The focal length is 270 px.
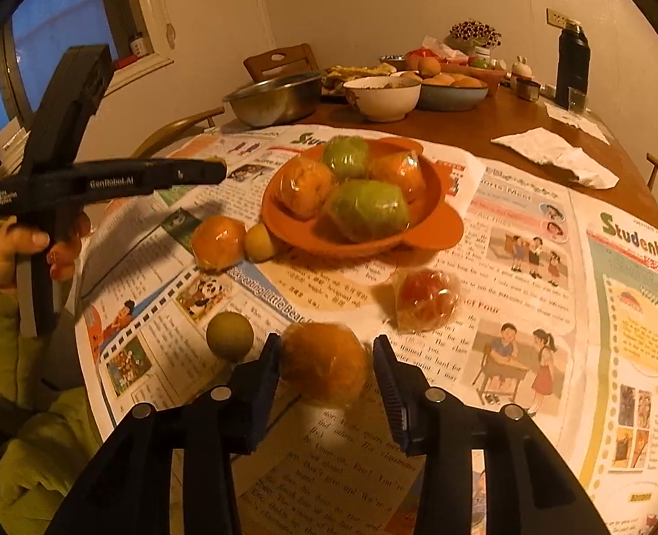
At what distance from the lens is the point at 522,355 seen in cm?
11.2

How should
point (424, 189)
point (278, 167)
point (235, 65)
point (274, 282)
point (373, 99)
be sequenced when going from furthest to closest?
point (235, 65), point (373, 99), point (278, 167), point (424, 189), point (274, 282)

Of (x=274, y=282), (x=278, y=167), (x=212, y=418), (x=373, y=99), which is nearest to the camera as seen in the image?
(x=212, y=418)

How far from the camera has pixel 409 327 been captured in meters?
0.129

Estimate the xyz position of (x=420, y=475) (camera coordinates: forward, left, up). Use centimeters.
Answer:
(8.6, -3.9, -8.8)

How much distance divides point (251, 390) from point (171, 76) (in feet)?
4.029

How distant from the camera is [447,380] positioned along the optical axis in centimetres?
11.4

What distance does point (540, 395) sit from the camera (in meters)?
0.095

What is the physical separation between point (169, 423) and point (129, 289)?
190 millimetres

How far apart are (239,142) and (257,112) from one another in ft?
0.186

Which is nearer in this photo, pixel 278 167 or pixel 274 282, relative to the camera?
pixel 274 282

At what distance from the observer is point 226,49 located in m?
0.894

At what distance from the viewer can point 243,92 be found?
43.5cm

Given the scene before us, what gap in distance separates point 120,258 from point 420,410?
30.7 cm

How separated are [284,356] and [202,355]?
0.222 feet

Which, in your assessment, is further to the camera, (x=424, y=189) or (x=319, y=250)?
(x=424, y=189)

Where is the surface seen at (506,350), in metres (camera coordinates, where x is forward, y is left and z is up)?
(0.116, -0.093, -0.042)

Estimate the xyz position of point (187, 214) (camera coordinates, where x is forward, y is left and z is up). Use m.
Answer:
(0.258, 0.149, 0.057)

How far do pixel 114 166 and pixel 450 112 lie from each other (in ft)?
1.493

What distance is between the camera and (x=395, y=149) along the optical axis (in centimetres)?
22.8

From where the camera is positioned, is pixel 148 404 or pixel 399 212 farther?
pixel 399 212

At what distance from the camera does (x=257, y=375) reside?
0.085 meters

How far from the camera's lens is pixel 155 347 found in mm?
151
